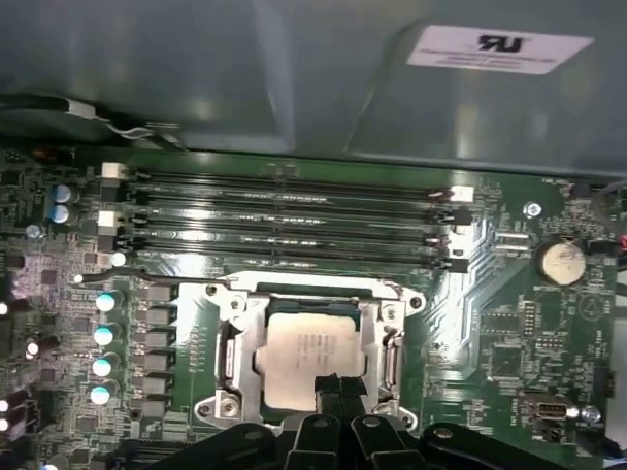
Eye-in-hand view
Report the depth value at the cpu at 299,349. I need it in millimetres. 181
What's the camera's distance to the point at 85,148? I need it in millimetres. 188
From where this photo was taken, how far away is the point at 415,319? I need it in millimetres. 191
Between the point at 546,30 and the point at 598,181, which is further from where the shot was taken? point at 598,181
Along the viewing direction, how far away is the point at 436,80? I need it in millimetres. 96
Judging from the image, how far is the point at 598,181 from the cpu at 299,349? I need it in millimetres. 160
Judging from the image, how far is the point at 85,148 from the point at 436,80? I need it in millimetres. 164
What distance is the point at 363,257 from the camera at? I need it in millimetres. 189
